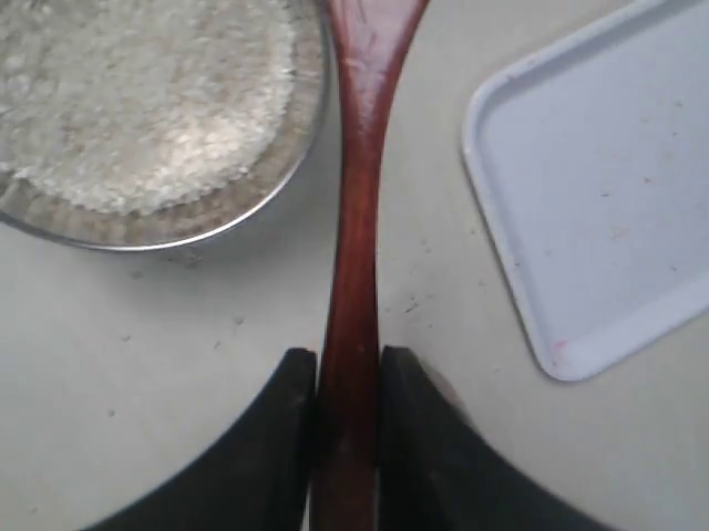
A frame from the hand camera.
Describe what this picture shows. A dark gripper holds a reddish-brown wooden utensil above a pale surface, with a metal bowl of white grains on the left and a pale tray on the right.
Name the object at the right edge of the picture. It is a pale, flat tray with a raised rim and rounded corners.
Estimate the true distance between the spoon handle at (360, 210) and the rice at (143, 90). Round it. Roughly 13 cm
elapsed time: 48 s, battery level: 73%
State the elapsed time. 48 s
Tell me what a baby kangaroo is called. A baby kangaroo is called a joey.
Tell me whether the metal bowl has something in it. Yes, it does.
